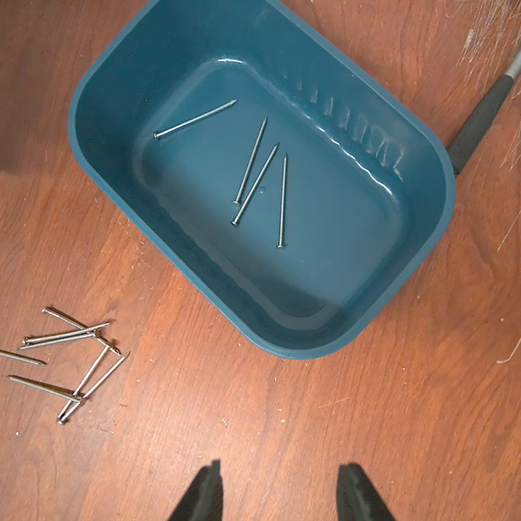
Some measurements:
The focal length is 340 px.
wrist-cam TCP alignment to the teal storage box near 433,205 - right by 9.1 centimeters and up by 4.0 centimeters
the teal storage box forward distance from tips along the approach axis - 15.4 centimeters
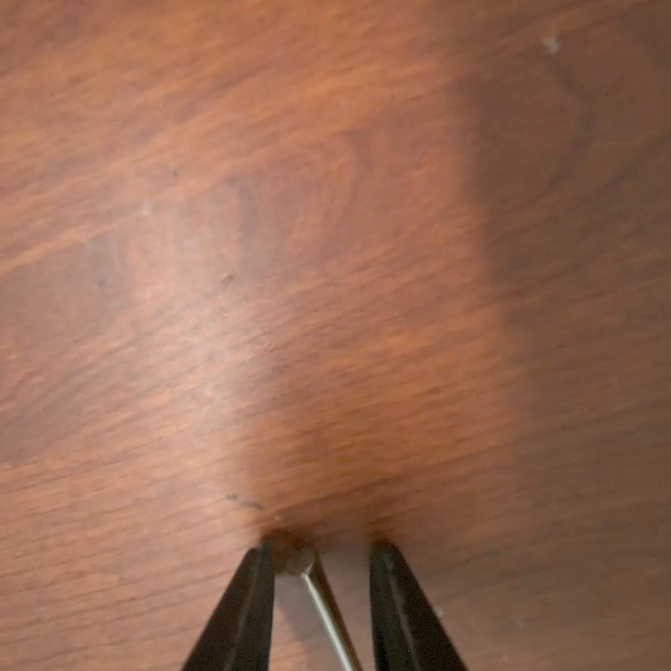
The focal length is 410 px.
wrist-cam TCP alignment to the nails near 324,608 - left by 0.2 centimeters and down by 0.4 centimeters
